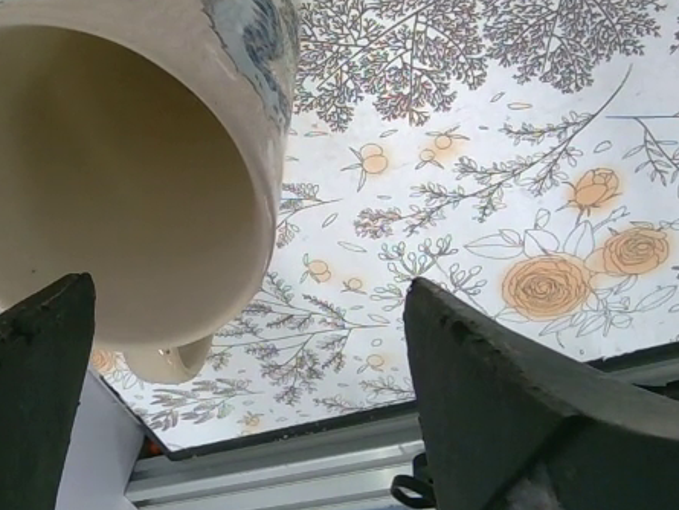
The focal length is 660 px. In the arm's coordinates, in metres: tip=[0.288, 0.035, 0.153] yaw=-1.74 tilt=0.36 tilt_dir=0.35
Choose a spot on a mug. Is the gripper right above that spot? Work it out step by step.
Mug: pixel (92, 106)
Where the gripper would land: (249, 271)
Offset right in the picture ≈ -0.067 m
Offset up in the picture ≈ 0.006 m
Picture right, in the arm's axes = (cos(yaw), sin(yaw)) = (cos(-1.74), sin(-1.74)) = (-0.168, -0.986)
Picture up, in the arm's axes = (-sin(yaw), cos(yaw)) = (0.986, -0.168)
Move = offset right × picture right + offset up × picture up = -0.067 × (-0.168, -0.986) + 0.006 × (0.986, -0.168) = (0.017, 0.065) m
Target = tip + move = (0.288, 0.035) + (0.017, 0.065) = (0.305, 0.100) m
Distance to move = √(0.017² + 0.065²) = 0.067 m
Lined up (within 0.02 m)? 0.067 ≥ 0.02, so no
